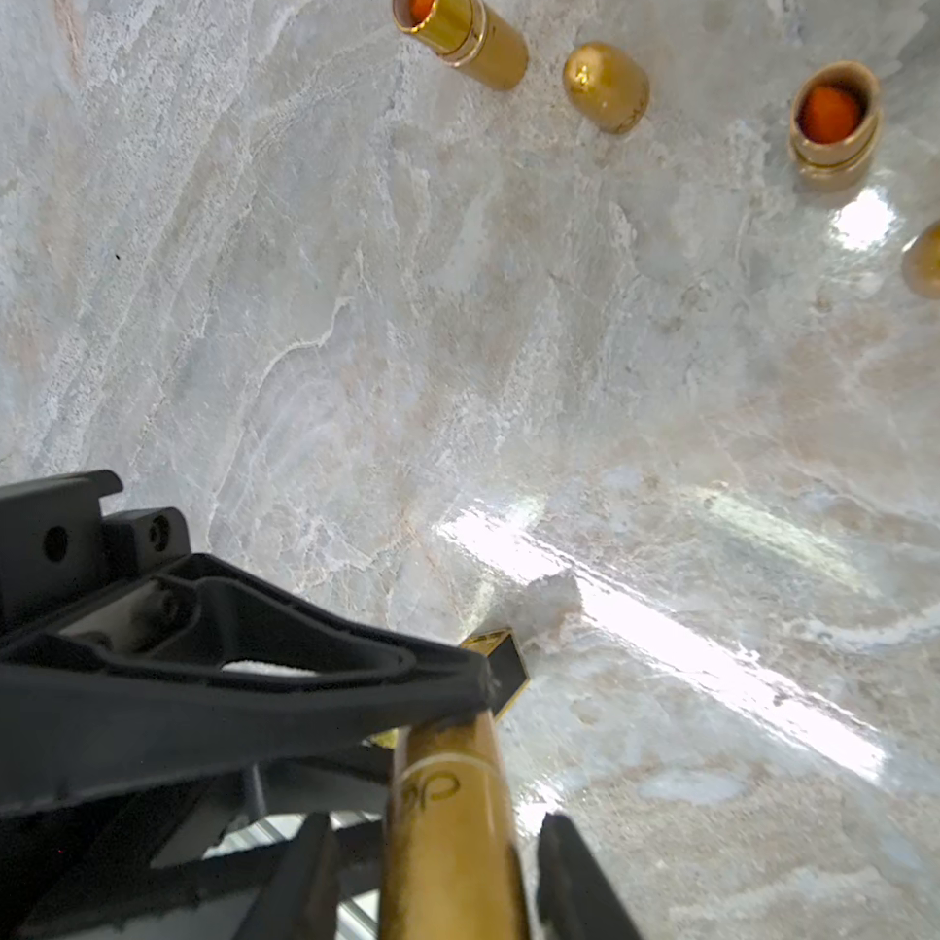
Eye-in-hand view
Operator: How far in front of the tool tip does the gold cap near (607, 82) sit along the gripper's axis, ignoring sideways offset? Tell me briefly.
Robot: Close to 14.9 cm.
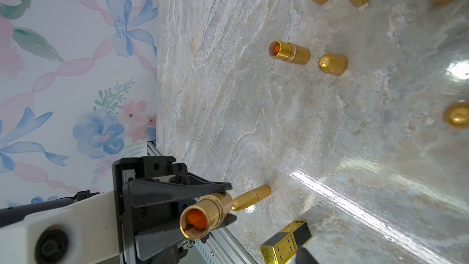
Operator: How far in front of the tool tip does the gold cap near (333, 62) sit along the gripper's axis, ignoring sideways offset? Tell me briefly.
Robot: Close to 14.2 cm.
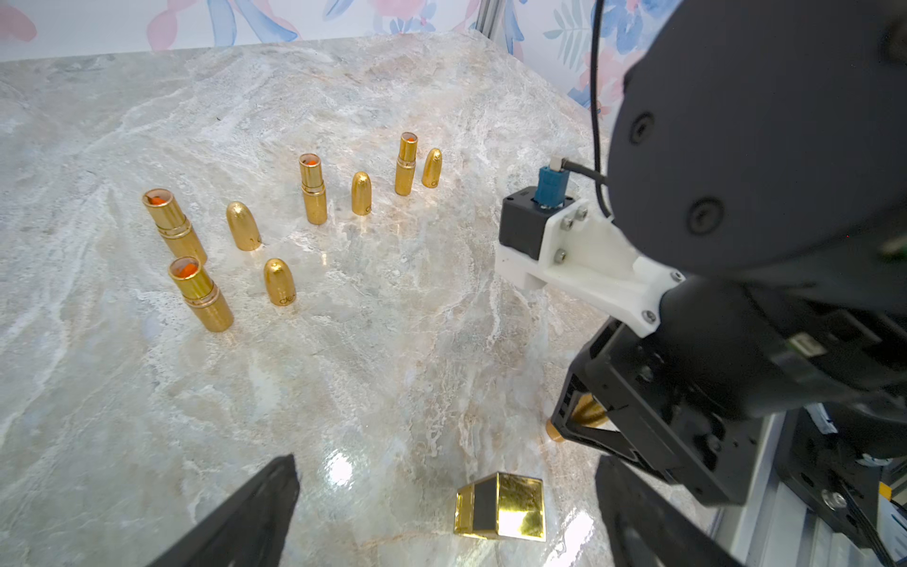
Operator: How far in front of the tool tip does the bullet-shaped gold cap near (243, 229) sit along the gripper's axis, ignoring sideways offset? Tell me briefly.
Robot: Close to 18.4 cm.
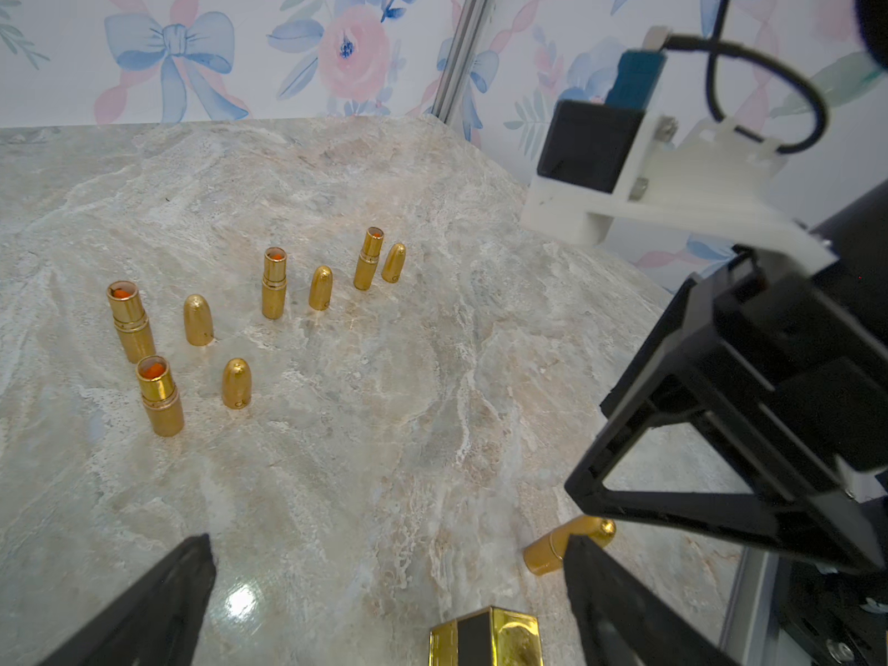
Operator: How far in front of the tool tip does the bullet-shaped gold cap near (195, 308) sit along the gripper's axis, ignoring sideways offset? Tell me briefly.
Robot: Close to 18.5 cm.
